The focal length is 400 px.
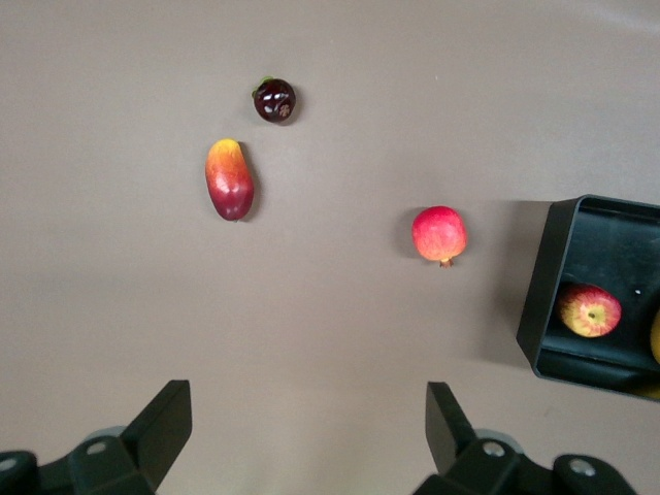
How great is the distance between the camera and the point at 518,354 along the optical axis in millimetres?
618

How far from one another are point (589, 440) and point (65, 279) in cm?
91.2

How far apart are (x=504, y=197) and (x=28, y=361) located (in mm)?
873

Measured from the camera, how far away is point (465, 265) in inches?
23.95

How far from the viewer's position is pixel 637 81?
54.4 cm

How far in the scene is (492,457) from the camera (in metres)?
0.101

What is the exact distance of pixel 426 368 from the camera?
0.639 meters

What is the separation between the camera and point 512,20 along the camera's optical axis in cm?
55.2

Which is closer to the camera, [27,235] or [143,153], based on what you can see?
[143,153]

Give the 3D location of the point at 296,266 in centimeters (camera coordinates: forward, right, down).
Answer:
(64.2, -5.9, 2.3)

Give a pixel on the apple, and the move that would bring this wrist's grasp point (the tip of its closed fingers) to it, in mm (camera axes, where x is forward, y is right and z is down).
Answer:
[590,310], offset (368, 356, 17)

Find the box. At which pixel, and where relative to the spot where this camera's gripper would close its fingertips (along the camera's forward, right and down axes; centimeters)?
(545,299), offset (36.5, 29.2, 0.1)

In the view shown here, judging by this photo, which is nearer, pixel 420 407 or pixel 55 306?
pixel 420 407

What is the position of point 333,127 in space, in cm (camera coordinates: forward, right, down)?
(60.2, 0.0, -18.8)

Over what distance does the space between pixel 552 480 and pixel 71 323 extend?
0.806m

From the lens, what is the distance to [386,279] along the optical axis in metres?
0.627

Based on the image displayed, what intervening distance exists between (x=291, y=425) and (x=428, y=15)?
0.677 meters

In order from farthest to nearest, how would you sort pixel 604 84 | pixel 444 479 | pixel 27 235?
pixel 27 235 > pixel 604 84 > pixel 444 479

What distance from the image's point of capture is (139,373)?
0.707 meters
